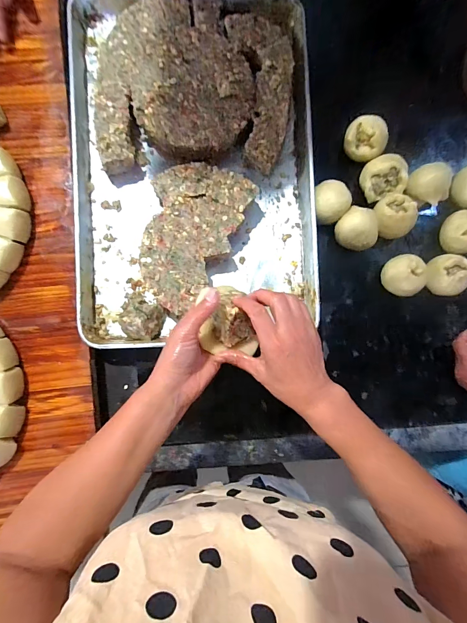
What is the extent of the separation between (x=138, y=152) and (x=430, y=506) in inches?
26.01

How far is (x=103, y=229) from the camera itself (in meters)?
0.586

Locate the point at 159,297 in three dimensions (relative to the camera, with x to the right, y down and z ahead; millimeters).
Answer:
(-120, -21, 533)

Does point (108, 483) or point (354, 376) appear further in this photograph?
point (354, 376)

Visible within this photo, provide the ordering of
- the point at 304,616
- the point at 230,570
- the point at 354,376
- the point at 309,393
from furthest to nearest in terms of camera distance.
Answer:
the point at 354,376, the point at 309,393, the point at 230,570, the point at 304,616

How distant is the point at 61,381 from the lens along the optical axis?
20.80 inches

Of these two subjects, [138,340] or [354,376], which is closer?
[138,340]

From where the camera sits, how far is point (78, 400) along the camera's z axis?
528mm

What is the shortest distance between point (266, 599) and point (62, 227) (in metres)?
0.572

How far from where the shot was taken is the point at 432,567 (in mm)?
305

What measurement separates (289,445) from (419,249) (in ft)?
1.495

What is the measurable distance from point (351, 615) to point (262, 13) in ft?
2.690

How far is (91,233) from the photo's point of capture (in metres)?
0.576

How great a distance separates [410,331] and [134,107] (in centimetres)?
62.6

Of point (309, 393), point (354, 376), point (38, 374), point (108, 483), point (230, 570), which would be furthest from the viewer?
point (354, 376)

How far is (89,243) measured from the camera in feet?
1.866

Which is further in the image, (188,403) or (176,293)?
(176,293)

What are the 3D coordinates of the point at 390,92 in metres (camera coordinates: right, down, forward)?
(0.352, -0.487, 0.765)

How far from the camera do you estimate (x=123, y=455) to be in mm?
319

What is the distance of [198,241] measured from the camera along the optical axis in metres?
0.549

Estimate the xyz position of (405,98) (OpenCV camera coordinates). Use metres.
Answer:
(0.374, -0.461, 0.743)

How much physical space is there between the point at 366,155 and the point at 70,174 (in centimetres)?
51.1

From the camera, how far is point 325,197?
57.2 cm
